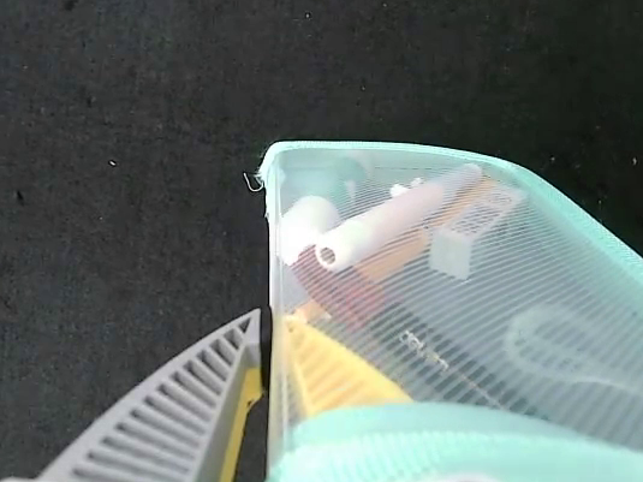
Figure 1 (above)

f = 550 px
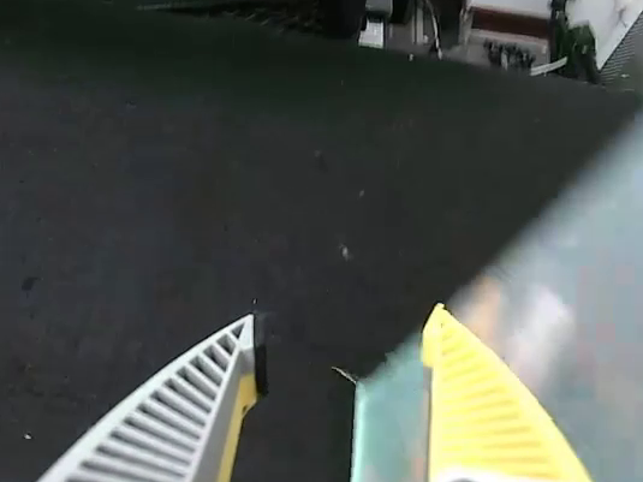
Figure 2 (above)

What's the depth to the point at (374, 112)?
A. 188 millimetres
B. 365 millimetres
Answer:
B
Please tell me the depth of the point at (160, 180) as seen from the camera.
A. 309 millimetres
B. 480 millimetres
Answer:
A
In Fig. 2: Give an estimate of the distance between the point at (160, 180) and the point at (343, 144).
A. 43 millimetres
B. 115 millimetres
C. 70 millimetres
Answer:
B
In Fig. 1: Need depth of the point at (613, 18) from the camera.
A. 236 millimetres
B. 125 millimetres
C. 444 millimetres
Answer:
A
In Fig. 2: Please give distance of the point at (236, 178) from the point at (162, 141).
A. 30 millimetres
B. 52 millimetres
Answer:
B
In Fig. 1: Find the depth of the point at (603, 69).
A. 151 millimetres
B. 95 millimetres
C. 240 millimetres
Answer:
C
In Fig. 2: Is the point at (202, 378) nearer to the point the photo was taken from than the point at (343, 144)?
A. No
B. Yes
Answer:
B
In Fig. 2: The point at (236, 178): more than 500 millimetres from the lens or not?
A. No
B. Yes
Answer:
A
